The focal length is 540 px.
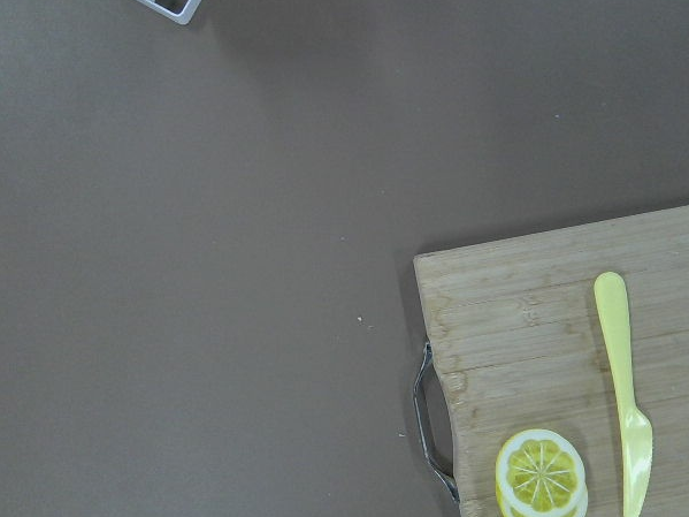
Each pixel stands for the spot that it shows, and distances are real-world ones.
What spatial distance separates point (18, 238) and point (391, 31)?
0.311 metres

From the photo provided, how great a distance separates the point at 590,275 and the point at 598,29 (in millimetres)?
182

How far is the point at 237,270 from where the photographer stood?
15.34 inches

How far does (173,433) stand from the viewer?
389 millimetres

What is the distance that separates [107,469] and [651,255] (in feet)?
1.367

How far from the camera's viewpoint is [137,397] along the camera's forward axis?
0.389 m

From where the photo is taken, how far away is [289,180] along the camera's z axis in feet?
1.279

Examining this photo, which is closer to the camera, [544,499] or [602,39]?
[544,499]

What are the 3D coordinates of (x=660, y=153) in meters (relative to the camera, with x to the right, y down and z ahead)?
(0.232, -0.077, 0.389)

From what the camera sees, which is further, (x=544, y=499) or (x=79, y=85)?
(x=79, y=85)

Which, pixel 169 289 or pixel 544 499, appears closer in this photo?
pixel 544 499

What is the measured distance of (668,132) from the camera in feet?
1.275

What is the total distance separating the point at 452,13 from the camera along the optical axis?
0.390m

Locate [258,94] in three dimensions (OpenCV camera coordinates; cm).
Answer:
(-6.3, -11.9, 39.0)

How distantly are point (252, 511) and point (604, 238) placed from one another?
317mm

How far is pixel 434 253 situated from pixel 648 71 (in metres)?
0.209

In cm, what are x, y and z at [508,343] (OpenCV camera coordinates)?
(11.4, 5.9, 37.2)

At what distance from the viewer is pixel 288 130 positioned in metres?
0.390

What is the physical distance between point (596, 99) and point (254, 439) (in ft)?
1.152

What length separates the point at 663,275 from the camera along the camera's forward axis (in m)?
0.372

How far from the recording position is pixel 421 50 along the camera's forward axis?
0.390 meters
